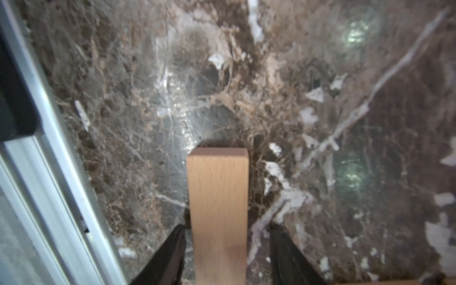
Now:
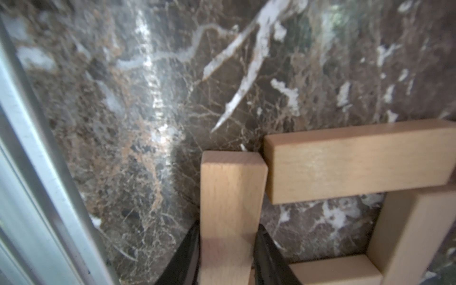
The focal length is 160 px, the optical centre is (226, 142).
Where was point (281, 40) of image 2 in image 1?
[269, 238]
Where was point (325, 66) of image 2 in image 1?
[305, 249]
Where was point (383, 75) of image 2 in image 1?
[355, 252]
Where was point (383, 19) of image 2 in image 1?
[343, 222]
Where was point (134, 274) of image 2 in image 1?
out of view
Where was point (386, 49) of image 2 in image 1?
[352, 237]
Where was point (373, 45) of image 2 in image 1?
[340, 236]
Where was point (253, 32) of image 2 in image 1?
[249, 236]
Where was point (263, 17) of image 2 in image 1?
[254, 228]
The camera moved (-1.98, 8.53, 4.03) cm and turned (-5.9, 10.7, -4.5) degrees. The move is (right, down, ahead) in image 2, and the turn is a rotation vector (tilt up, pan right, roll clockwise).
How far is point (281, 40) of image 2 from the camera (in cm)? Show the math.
Same point in image 1: (269, 238)
Lens distortion: small, but non-square pixels can throw off triangulation
Depth by eye ~ 6.7 cm
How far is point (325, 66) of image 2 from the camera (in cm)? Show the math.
Same point in image 1: (305, 249)
Lens distortion: small, but non-square pixels can throw off triangulation
Depth by eye ~ 7.1 cm
